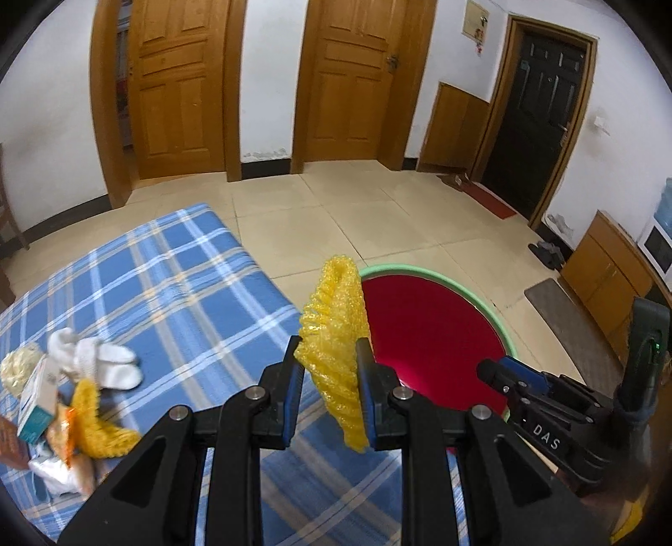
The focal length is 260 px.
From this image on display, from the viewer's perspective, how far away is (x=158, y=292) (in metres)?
0.22

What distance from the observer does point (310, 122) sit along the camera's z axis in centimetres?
171.4

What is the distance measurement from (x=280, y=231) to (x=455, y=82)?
2.00 meters

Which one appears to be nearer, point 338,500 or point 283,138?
point 338,500

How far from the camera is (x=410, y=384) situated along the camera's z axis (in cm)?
44.2

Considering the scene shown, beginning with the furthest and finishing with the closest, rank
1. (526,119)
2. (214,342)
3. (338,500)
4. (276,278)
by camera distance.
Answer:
(526,119) → (276,278) → (214,342) → (338,500)

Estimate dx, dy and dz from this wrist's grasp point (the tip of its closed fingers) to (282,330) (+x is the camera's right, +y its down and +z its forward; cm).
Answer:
(-4.4, 1.0, 8.4)

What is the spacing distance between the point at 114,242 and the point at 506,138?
9.709 ft

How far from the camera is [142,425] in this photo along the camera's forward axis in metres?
0.13

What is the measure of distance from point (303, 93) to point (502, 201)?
6.807ft

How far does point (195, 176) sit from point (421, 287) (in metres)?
1.89

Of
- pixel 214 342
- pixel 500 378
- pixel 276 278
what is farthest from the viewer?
pixel 276 278

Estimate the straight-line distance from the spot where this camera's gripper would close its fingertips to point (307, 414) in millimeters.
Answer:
74

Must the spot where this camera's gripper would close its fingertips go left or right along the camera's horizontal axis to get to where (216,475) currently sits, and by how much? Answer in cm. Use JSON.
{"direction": "left", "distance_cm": 2.6}

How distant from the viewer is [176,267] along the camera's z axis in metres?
0.25

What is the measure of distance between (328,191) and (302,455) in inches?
63.70

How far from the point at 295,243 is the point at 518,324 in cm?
114.5

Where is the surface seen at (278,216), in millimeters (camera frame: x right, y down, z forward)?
(-297, -334, 1347)

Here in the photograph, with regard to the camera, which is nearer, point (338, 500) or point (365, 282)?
point (338, 500)

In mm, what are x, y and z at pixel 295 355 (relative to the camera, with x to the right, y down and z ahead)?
(-15, 31, 99)

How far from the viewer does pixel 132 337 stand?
0.18 meters

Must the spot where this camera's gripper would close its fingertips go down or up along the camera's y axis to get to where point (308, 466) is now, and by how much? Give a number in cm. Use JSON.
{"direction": "down", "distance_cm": 9.1}

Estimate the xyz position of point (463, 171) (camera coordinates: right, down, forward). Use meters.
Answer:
(1.396, -1.142, 2.359)

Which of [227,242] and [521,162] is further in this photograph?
[521,162]

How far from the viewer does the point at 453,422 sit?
64 mm

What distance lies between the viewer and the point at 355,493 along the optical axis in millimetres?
127

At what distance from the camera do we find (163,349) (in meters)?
0.18
